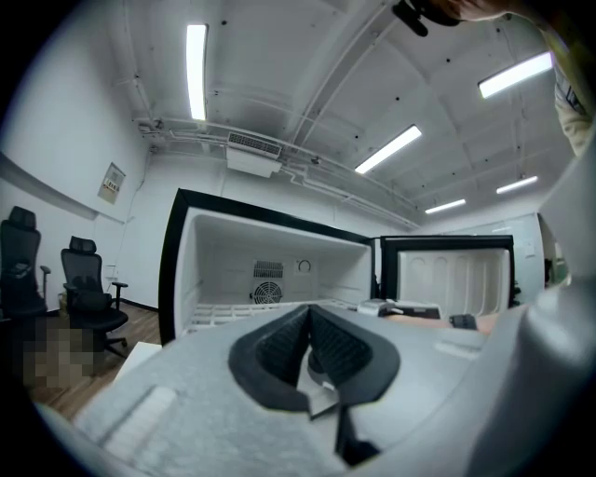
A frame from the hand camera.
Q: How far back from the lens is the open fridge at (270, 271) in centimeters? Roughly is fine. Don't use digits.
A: Forty centimetres
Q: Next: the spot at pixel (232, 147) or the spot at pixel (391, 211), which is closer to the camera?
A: The spot at pixel (232, 147)
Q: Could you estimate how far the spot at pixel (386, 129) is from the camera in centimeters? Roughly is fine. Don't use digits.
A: One hundred ninety-two centimetres
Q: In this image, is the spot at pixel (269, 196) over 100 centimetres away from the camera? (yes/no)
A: Yes
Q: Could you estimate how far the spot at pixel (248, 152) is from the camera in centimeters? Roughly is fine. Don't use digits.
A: Two hundred ten centimetres
